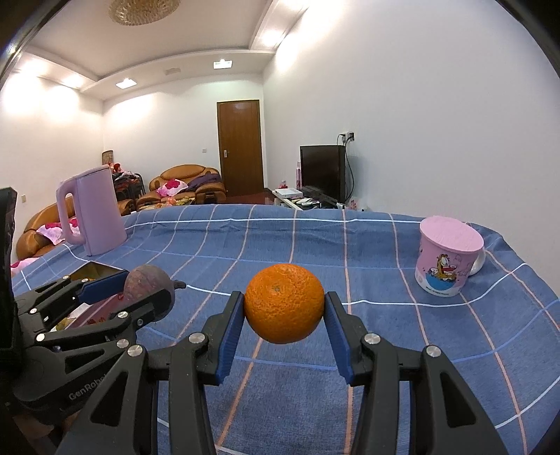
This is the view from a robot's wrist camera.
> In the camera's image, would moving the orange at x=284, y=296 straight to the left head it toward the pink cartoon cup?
no
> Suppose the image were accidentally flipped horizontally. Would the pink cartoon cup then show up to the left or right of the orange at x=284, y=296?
left
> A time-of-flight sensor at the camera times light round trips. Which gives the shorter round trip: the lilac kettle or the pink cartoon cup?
the pink cartoon cup
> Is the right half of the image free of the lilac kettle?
yes
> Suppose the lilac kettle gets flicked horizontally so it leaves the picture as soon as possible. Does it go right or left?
left
